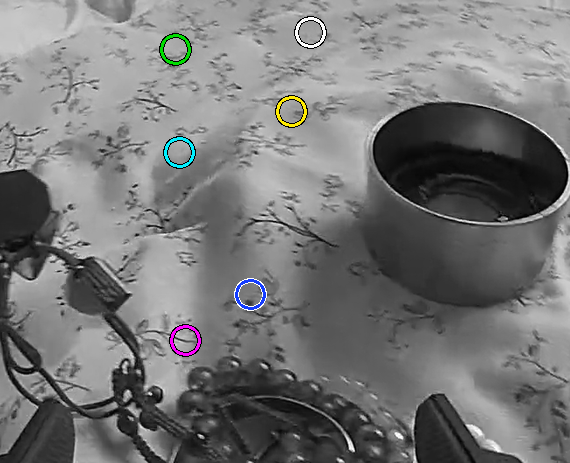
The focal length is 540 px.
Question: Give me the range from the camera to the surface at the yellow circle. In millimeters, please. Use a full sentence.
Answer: The range from the camera to the surface at the yellow circle is 349 mm.

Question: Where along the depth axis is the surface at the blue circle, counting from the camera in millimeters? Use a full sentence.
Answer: The depth of the surface at the blue circle is 235 mm.

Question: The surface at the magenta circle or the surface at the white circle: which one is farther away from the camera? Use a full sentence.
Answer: Of the surface at the magenta circle and the surface at the white circle, the one sitting further away is the surface at the white circle.

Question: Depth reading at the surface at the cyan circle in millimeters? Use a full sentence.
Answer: In this image, the depth of the surface at the cyan circle is roughly 379 mm.

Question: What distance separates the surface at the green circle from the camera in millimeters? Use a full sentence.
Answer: In camera coordinates, the surface at the green circle has a depth of 546 mm.

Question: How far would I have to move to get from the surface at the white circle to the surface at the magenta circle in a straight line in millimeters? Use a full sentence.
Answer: The real-world distance between the surface at the white circle and the surface at the magenta circle is approximately 363 mm.

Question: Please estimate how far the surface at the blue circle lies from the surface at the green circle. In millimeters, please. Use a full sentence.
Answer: Going straight from the surface at the blue circle to the surface at the green circle covers 395 mm.

